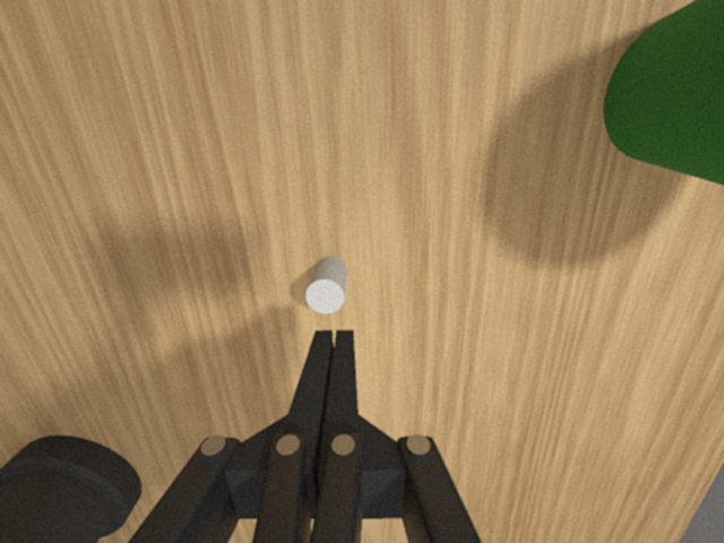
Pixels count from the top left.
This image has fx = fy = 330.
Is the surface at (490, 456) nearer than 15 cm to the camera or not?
no
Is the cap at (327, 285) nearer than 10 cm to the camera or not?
no
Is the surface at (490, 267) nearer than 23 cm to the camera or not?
yes
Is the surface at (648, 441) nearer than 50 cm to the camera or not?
yes
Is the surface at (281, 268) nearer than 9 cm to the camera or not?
no
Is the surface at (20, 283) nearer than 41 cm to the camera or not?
yes
